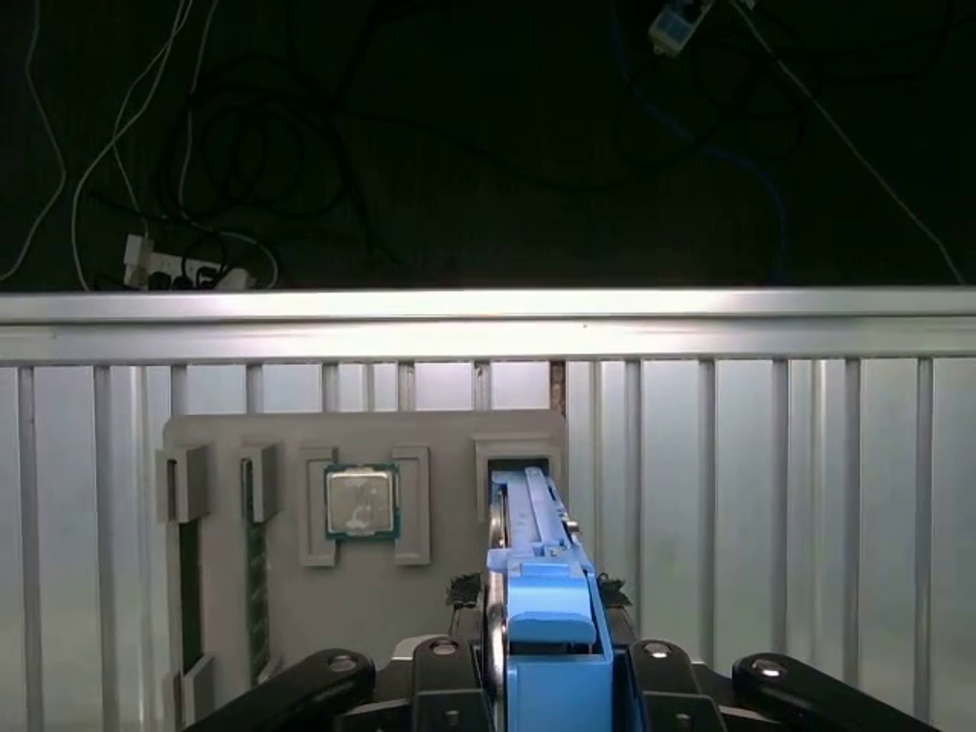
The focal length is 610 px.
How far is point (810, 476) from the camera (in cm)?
32.2
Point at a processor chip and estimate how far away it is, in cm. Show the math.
Location: (360, 491)
Endpoints: (361, 465), (361, 537)
Apparent size = 537 - 465 = 72 px
Actual size ≈ 3.5 cm
Distance = focal length × actual size / apparent size = 610 × 3.5 / 72 = 29.7 cm
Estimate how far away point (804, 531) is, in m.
0.323
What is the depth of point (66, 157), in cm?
112.9
